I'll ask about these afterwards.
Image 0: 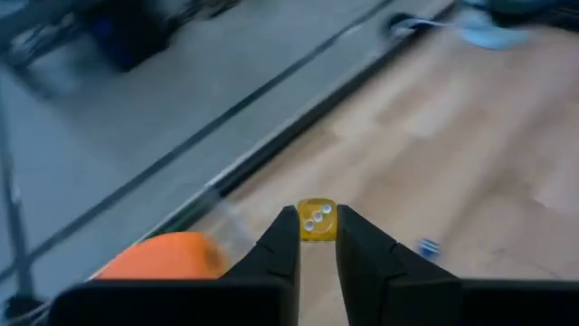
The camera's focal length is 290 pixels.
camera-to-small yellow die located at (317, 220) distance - 10.1 cm
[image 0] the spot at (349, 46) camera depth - 198.2 cm
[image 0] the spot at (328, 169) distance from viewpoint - 40.1 cm
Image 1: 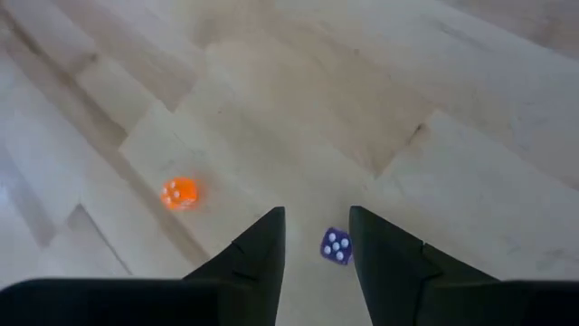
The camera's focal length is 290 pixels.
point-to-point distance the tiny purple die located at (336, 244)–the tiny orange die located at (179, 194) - 8.8 cm
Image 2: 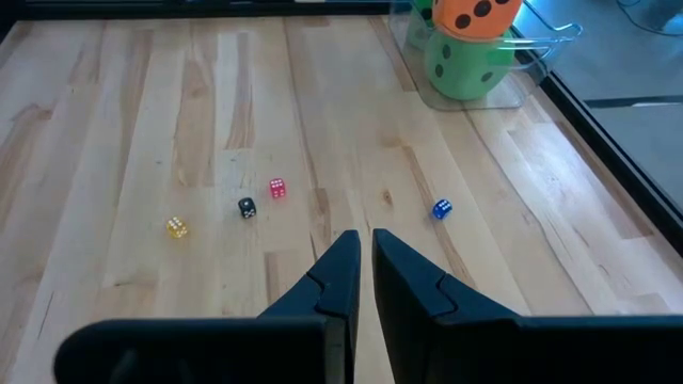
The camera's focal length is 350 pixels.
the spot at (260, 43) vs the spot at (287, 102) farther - the spot at (260, 43)
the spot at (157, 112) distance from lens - 40.2 cm
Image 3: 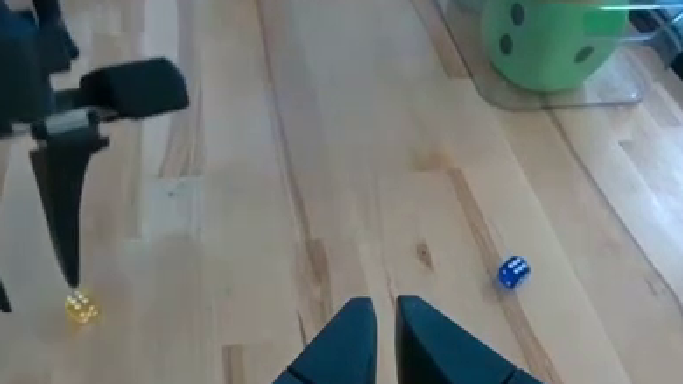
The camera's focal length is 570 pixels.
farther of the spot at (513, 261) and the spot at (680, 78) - the spot at (680, 78)
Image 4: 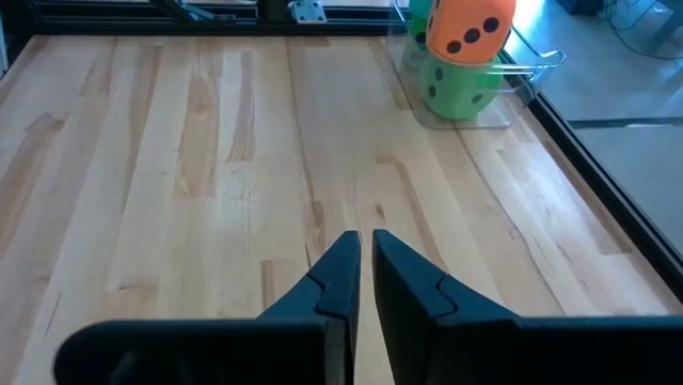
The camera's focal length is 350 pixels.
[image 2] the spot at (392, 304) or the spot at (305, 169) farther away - the spot at (305, 169)
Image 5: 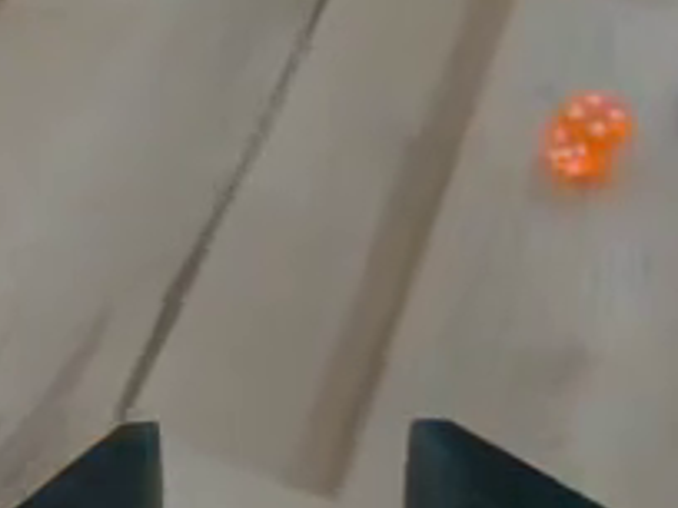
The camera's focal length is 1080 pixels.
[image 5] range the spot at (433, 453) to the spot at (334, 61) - 17.8 cm
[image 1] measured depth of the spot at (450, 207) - 12.8 cm
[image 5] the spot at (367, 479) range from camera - 20.4 cm
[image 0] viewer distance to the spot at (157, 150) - 174.6 cm
